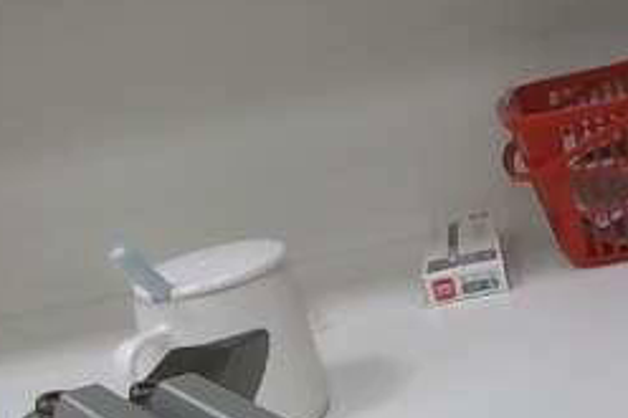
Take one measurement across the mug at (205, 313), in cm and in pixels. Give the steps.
Real size ≈ 9.5 cm
Opposite edges: (136, 297), (313, 338)
Apparent size = √((313 - 136)² + (338 - 297)²) = 182 px
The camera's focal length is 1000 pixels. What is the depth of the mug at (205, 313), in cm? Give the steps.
Depth = focal length · real size / apparent size = 1000 · 9.5 / 182 = 52.2 cm
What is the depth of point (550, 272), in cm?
70.6
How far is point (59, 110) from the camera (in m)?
0.866
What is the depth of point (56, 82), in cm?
86.2
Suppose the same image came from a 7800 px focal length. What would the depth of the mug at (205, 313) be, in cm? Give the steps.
Depth = focal length · real size / apparent size = 7800 · 9.5 / 182 = 407.1 cm
